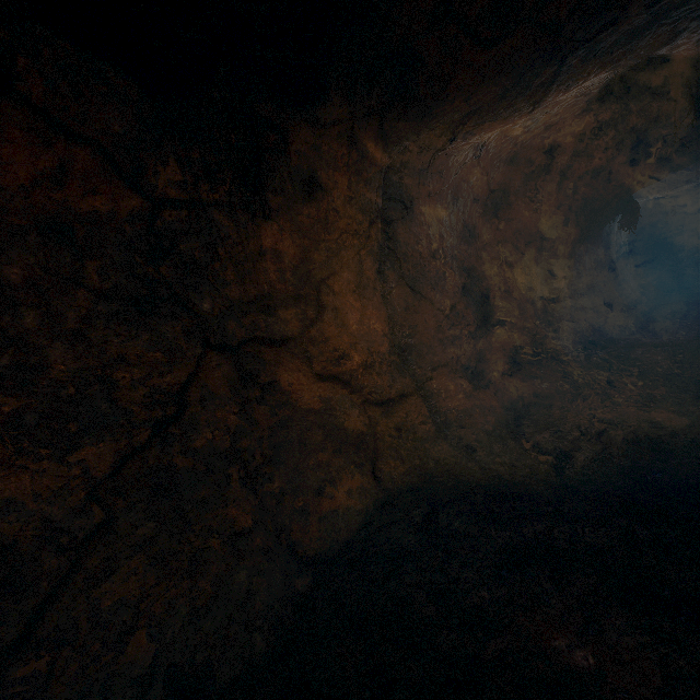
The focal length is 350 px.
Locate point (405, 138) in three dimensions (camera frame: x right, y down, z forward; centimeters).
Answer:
(71, -272, 450)

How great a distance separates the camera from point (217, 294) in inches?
152

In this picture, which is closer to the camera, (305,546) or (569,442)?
(305,546)

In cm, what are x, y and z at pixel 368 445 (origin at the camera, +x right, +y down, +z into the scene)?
(24, 128, 467)

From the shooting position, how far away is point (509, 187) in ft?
23.7

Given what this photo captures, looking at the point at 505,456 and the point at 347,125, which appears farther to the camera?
the point at 505,456

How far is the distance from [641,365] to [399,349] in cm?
606

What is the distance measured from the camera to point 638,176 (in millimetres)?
8188

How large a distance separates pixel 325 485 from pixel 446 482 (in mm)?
1490

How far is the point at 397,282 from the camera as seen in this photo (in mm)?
5977

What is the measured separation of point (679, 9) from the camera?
3434 millimetres

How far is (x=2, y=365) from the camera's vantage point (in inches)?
109

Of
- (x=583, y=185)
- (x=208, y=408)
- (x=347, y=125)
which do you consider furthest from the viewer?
(x=583, y=185)

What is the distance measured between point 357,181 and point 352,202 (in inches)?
10.7

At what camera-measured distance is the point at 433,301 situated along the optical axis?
6.20 metres

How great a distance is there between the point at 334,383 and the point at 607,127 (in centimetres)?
692

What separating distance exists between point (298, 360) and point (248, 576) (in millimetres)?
2235

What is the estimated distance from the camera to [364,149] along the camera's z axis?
4438 mm

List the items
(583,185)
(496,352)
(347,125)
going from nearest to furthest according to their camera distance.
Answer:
(347,125) → (496,352) → (583,185)

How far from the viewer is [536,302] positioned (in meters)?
9.20

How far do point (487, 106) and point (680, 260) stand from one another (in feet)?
75.0

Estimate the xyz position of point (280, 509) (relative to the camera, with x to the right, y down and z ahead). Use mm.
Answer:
(-752, 1722, 3787)

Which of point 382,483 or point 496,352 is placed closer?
point 382,483
